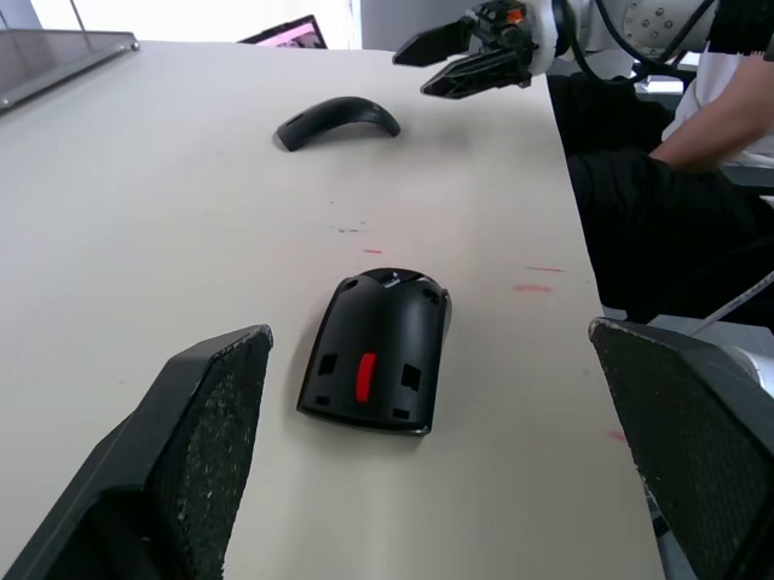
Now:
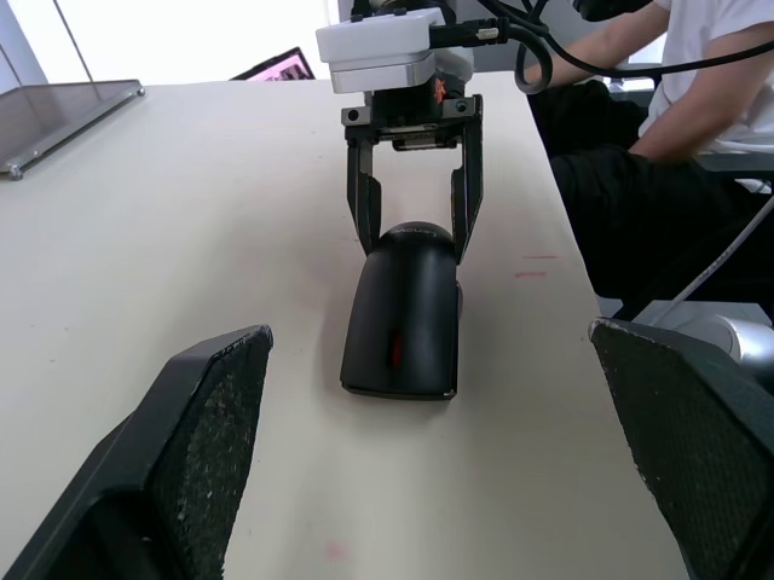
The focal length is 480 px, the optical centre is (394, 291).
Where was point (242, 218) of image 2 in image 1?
[221, 193]
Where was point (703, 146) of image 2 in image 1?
[729, 157]
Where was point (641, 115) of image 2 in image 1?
[667, 117]
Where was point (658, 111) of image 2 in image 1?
[686, 115]
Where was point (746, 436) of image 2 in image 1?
on the gripper
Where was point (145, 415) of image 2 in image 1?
on the gripper
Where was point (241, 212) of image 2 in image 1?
[220, 186]
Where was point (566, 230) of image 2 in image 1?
[578, 240]
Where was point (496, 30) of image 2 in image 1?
moved
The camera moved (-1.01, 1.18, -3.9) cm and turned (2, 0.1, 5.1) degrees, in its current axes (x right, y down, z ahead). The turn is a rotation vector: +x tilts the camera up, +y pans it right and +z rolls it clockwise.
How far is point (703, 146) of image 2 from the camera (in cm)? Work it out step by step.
Same point in image 1: (729, 157)
Lens distortion: small
Without the rotation = (729, 157) rotated by (-2, -0.1, -5.1) degrees = (712, 146)
Parallax in x = 712 - 703 = 9 px, too small to triangulate
Depth by eye ~ 83.0 cm
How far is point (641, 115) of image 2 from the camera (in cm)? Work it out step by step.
Same point in image 1: (667, 117)
Lens distortion: small
Without the rotation = (667, 117) rotated by (-2, -0.1, -5.1) degrees = (647, 113)
Parallax in x = 647 - 641 = 6 px, too small to triangulate
Depth by eye ~ 99.6 cm
